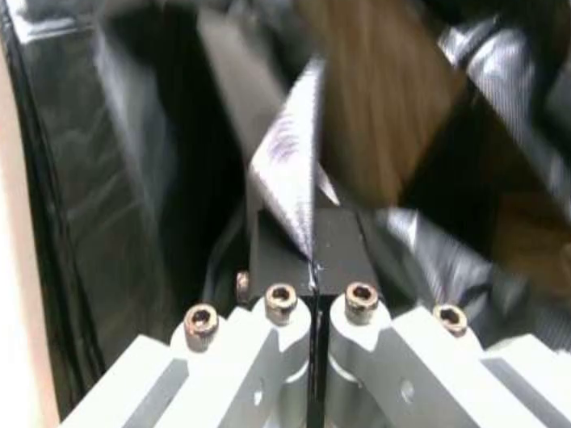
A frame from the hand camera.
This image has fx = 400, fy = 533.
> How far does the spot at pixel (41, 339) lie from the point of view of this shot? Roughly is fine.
35 centimeters
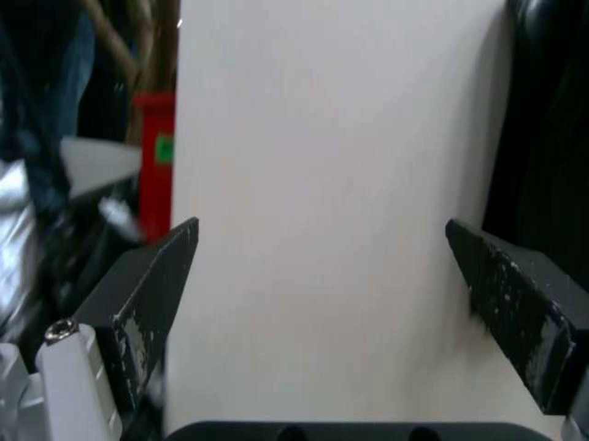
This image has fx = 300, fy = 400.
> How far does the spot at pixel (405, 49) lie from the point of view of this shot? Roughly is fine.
40 centimeters
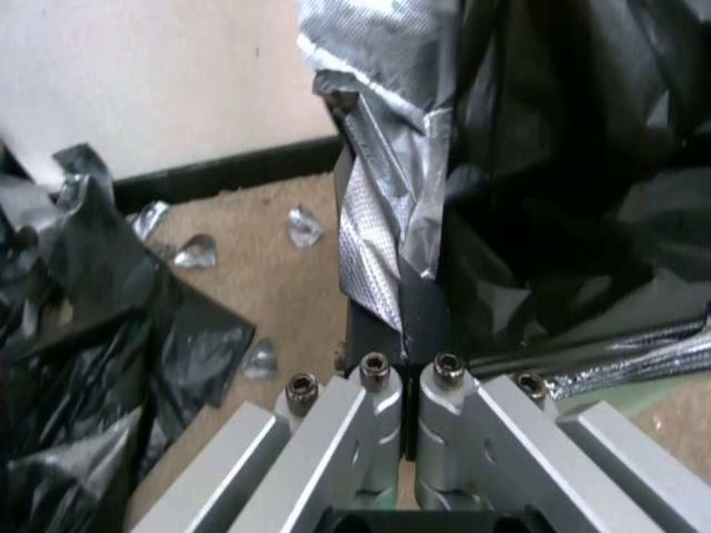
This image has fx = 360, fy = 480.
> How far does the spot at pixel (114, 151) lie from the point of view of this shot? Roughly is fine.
53 centimeters
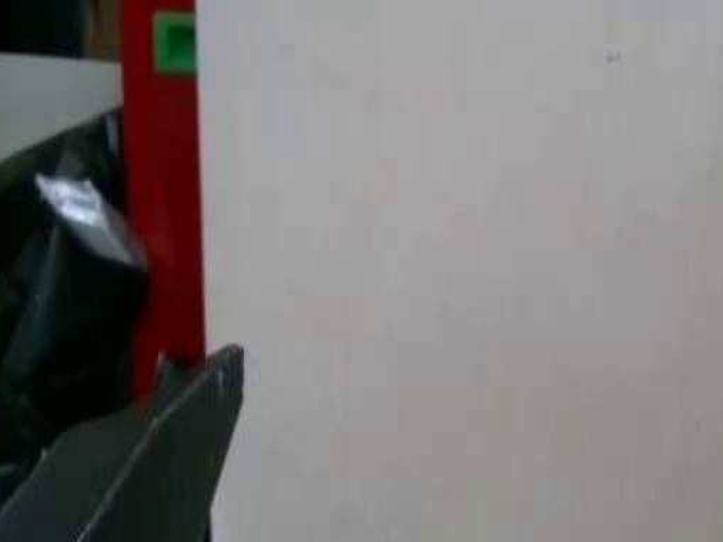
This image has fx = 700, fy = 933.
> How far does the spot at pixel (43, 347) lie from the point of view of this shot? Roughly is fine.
65 centimeters
